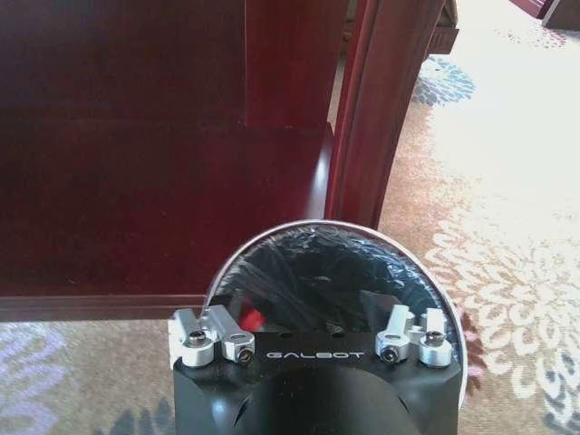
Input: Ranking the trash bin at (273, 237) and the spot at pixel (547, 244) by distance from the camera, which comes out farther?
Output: The spot at pixel (547, 244)
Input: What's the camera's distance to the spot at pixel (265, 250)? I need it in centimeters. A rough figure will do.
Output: Roughly 38 cm
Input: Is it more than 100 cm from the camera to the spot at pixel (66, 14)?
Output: No
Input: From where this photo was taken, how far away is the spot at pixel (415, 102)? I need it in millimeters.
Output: Roughly 1049 mm
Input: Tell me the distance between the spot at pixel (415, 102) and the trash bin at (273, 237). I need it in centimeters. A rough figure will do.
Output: Roughly 86 cm
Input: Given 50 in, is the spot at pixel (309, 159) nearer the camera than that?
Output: Yes
